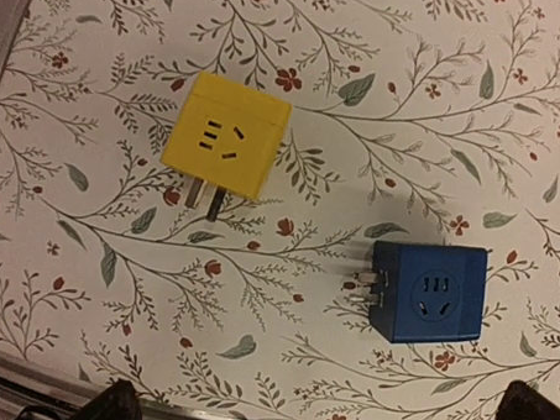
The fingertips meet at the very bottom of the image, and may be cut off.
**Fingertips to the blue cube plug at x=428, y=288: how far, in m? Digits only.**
0.156

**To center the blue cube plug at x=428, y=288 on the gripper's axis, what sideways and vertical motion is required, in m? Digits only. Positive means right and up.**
0.063, -0.061

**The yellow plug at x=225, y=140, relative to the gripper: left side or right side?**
left

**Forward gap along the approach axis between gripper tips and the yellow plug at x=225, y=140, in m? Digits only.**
0.156

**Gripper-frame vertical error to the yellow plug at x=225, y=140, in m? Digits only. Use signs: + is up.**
0.019

